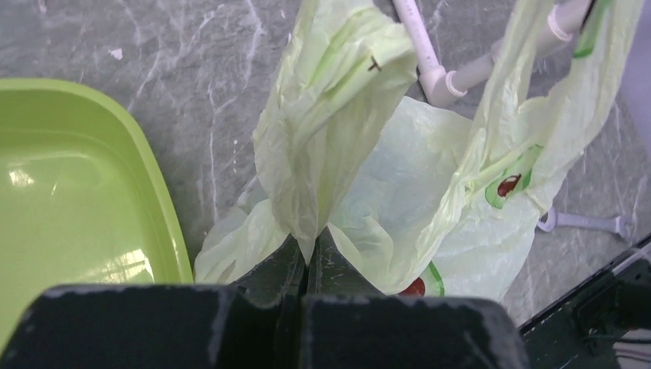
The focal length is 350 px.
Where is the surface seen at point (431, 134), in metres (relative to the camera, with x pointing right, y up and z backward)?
(0.084, 0.040, -0.274)

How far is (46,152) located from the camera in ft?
0.943

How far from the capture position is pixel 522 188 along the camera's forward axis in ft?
0.821

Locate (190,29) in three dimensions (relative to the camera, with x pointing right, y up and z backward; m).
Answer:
(-0.140, 0.161, -0.358)

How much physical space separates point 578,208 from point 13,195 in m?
0.687

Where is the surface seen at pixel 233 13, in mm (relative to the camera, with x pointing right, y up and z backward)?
(-101, 187, -379)

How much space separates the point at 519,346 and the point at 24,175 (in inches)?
14.38

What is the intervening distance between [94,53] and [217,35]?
4.59 inches

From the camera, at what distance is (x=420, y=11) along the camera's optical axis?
0.481 m

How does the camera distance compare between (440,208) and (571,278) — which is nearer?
(440,208)

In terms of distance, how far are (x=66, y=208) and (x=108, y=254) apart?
0.052m

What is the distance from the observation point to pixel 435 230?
0.749 feet

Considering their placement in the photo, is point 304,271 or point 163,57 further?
point 163,57

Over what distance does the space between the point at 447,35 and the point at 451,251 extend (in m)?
0.359

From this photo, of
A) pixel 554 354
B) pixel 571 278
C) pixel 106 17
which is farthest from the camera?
pixel 571 278

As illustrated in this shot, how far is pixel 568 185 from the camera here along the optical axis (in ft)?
1.712

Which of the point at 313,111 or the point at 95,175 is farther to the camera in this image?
the point at 95,175

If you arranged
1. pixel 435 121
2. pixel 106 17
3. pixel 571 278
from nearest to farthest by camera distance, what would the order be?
pixel 435 121
pixel 106 17
pixel 571 278

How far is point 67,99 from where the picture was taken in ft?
0.794

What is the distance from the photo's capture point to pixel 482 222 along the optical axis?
0.856ft

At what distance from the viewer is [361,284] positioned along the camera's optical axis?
0.080 m

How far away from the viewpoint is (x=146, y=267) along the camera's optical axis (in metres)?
0.301

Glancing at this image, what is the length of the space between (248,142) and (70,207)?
0.164 m
